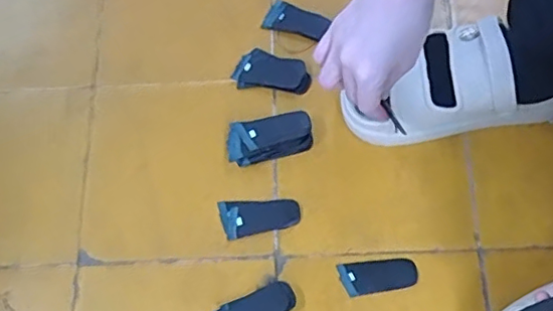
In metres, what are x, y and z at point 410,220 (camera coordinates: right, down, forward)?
(0.135, 0.066, 0.588)

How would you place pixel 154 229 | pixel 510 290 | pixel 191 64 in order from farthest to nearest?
pixel 191 64
pixel 154 229
pixel 510 290

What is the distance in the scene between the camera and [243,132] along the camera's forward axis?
0.614 m

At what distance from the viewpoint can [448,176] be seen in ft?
1.981

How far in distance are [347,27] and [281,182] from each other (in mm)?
187

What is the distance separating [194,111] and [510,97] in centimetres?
32.6

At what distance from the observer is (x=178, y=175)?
62.5cm

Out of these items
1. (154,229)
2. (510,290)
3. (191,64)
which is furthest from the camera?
(191,64)

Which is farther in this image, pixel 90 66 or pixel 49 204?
pixel 90 66

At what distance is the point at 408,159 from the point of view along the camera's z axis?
616 mm

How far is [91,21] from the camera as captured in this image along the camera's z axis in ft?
2.318

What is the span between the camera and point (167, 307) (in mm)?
575

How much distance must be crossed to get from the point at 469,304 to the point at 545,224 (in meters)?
0.113

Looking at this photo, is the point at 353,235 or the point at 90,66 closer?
the point at 353,235

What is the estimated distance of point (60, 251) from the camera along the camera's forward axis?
603mm

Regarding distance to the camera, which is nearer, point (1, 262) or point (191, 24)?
point (1, 262)

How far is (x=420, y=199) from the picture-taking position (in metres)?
0.597

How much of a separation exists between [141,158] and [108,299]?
14.8 centimetres

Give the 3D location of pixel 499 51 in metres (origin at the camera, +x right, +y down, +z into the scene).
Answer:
(0.206, -0.096, 0.543)

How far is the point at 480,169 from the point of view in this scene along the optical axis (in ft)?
1.972

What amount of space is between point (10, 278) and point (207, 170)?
221 millimetres

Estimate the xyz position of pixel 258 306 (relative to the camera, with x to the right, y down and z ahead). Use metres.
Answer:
(-0.017, 0.142, 0.555)

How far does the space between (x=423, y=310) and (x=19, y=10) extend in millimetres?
568
